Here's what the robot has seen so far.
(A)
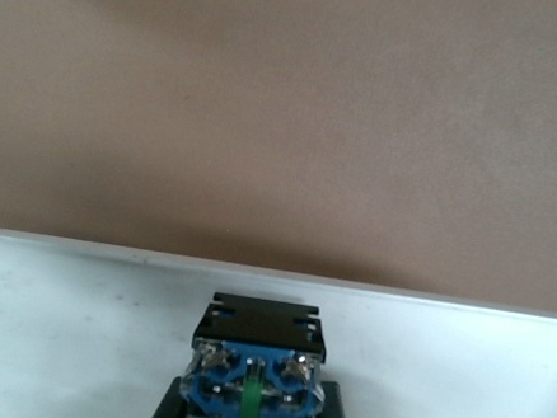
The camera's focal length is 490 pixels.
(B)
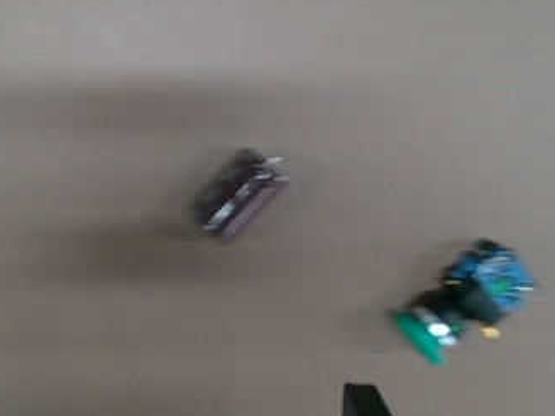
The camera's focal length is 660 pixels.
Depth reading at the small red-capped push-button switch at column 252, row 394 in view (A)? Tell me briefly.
It's about 5.0 inches away.
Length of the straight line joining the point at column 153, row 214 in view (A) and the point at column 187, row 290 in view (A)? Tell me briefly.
approx 5.9 inches
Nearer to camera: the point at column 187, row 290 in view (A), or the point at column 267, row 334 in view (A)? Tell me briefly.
That's the point at column 267, row 334 in view (A).
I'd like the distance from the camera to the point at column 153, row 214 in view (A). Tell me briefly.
Looks like 12.2 inches.
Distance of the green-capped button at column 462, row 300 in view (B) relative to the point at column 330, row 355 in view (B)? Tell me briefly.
About 3.4 inches apart.
